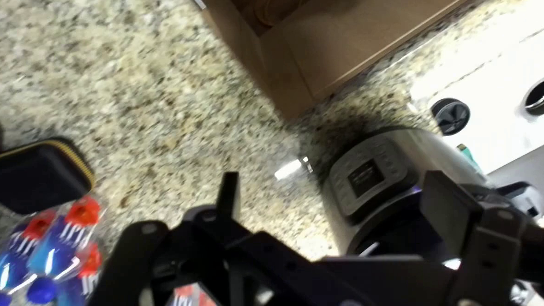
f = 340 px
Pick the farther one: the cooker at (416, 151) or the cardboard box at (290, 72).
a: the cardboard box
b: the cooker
a
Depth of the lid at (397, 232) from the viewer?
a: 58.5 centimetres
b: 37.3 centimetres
b
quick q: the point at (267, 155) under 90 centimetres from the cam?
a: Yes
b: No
a
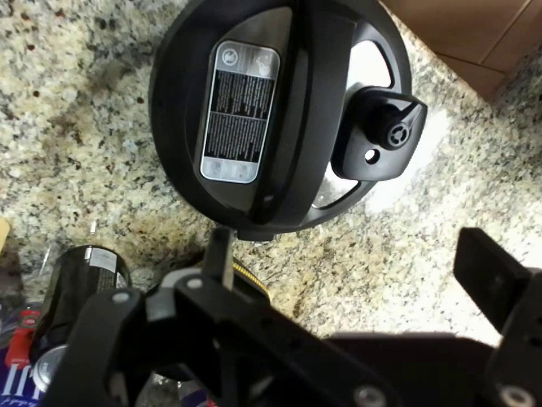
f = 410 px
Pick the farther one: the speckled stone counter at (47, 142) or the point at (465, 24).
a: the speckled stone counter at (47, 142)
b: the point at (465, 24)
b
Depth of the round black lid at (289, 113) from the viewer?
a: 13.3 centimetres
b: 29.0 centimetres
b
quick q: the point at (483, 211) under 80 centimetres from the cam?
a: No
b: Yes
b
